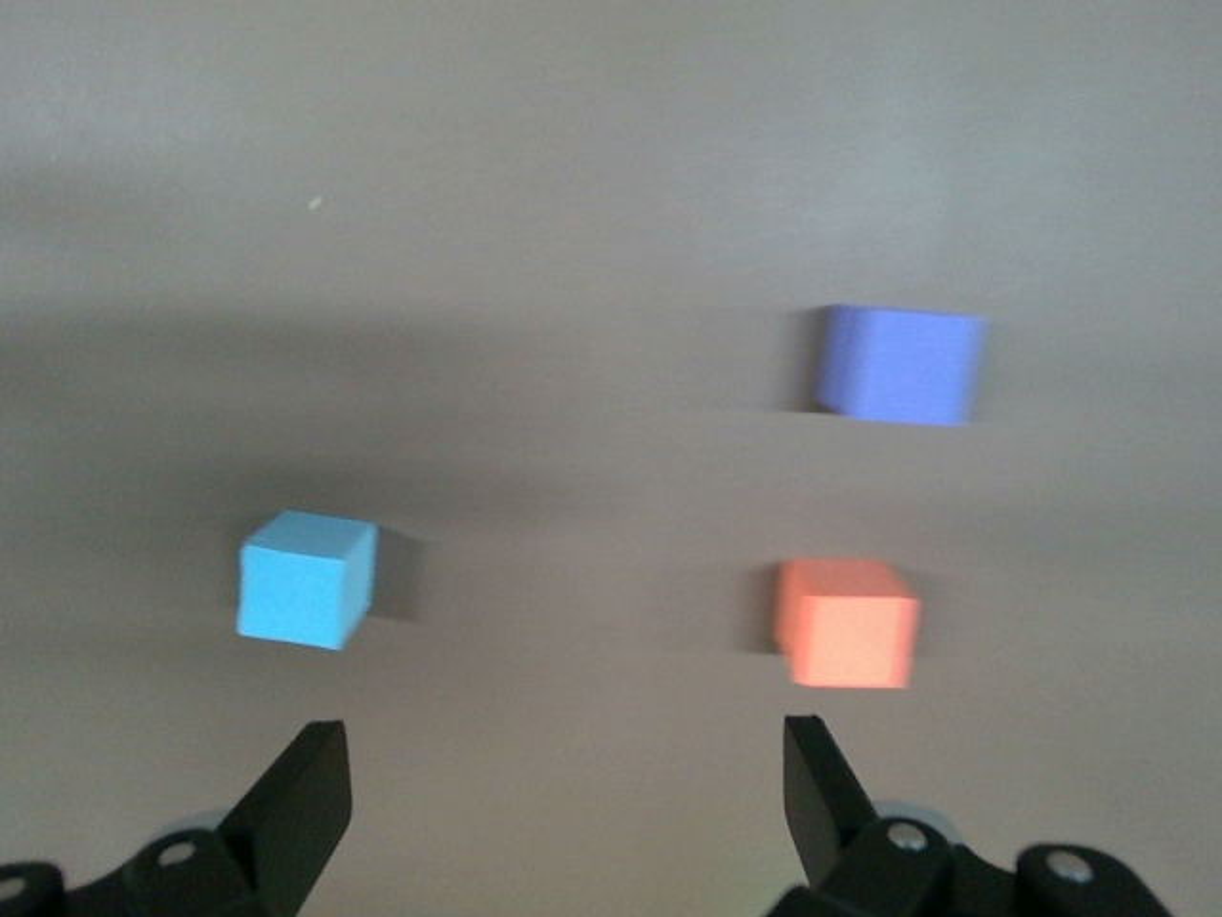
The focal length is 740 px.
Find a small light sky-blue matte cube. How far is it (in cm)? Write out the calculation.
Location: (308, 564)
Endpoints: (240, 569), (371, 588)
Span in the image = sqrt((371 - 240)^2 + (588 - 569)^2) = 132 px
True span ≈ 7.9 cm
Depth = focal length * true span / span in the image = 740 * 7.9 / 132 = 44.3 cm
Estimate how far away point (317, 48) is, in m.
0.406
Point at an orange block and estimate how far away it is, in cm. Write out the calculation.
Location: (846, 612)
Endpoints: (847, 558), (847, 686)
Span in the image = 686 - 558 = 128 px
True span ≈ 8.1 cm
Depth = focal length * true span / span in the image = 740 * 8.1 / 128 = 46.8 cm
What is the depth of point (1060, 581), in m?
0.492
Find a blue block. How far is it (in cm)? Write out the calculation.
Location: (898, 363)
Endpoints: (895, 420), (906, 310)
Span in the image = sqrt((906 - 895)^2 + (420 - 310)^2) = 111 px
True span ≈ 5.9 cm
Depth = focal length * true span / span in the image = 740 * 5.9 / 111 = 39.3 cm
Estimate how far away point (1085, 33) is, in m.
0.402
